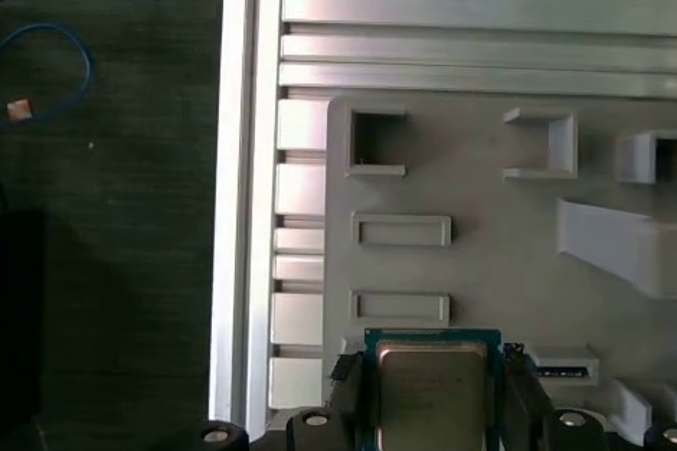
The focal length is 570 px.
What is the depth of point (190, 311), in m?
1.18
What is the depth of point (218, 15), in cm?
121.2
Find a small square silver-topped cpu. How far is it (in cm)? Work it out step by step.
Pixel: (432, 385)
Edges: (378, 400), (490, 402)
Apparent size = √((490 - 378)² + (402 - 400)²) = 112 px
Actual size ≈ 3.0 cm
Distance = focal length · actual size / apparent size = 570 · 3.0 / 112 = 15.3 cm
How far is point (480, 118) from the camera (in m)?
0.35
